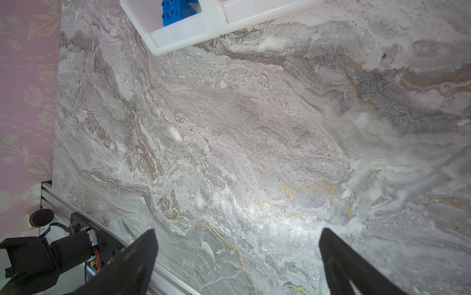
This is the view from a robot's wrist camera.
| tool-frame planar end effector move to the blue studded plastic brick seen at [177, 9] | 77 mm left; 138 mm up. |
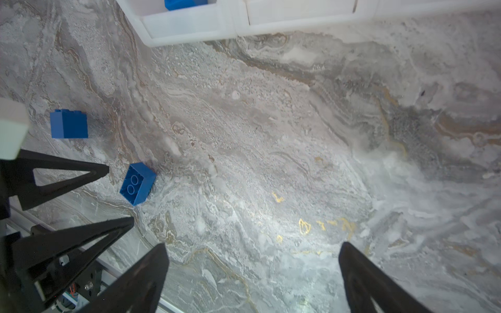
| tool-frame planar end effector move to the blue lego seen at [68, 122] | 287 mm left; 3 mm up. |
